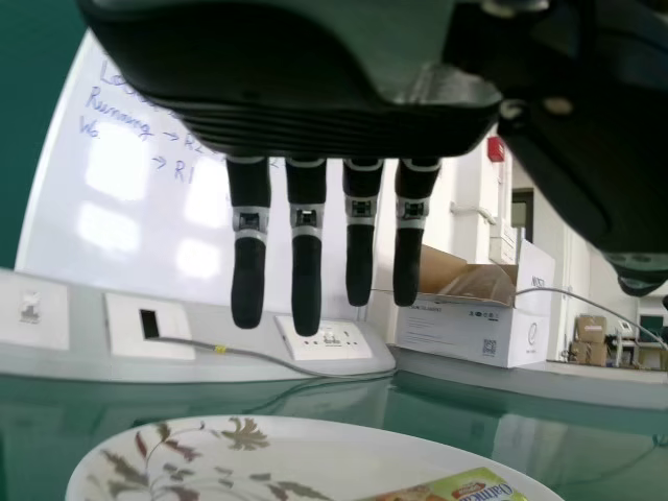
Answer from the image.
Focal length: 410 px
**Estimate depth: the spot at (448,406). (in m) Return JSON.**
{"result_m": 0.500}

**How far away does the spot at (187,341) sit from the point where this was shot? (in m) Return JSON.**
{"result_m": 0.442}

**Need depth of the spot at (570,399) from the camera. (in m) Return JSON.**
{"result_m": 0.552}

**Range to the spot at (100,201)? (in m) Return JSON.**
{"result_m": 0.436}

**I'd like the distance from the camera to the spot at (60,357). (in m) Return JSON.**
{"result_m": 0.320}

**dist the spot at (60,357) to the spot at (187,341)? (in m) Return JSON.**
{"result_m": 0.151}

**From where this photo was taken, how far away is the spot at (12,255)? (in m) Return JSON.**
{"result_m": 0.347}

